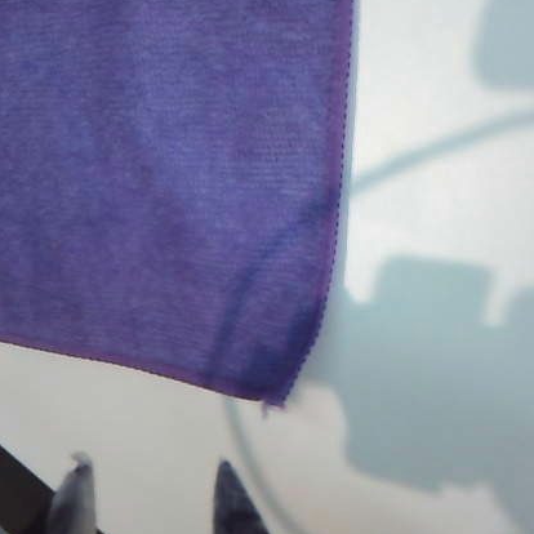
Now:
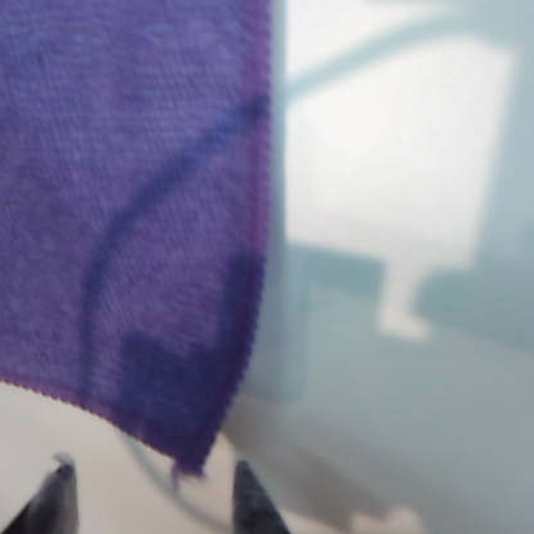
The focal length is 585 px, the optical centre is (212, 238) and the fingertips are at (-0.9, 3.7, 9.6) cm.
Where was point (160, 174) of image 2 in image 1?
[261, 205]
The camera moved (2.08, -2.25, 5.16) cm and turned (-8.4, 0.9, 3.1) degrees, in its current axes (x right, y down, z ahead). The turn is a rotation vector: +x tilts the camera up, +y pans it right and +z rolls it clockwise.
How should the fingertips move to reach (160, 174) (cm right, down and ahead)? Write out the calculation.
Match in image 1: (261, 205)
Lens distortion: small
Without the rotation = (261, 205) rotated by (8.4, -0.9, -3.1) degrees = (248, 115)
Disparity in x = 248 - 160 = 88 px
Pixels from centre = 248 - 212 = 36 px
Depth = (focal length × move right - pixels from centre × move ahead) / disparity = (585 × 2.08 - 36 × 5.16) / 88 = (1216.8 - 185.76) / 88 = 1031.04 / 88 = 11.7 cm
Right of the camera = (x - centre x) × depth / focal length = (160 - 212) × 11.7 / 585 = -1.0 cm
Down from the camera = (y - centre y) × depth / focal length = (174 - 238) × 11.7 / 585 = -1.3 cm
Offset = (right, down, depth) - fingertips = (-1.0, -1.3, 11.7) - (-0.9, 3.7, 9.6) = (-0.1, -5.0, 2.1) cm
If I closed now, would that point be between the fingertips? no
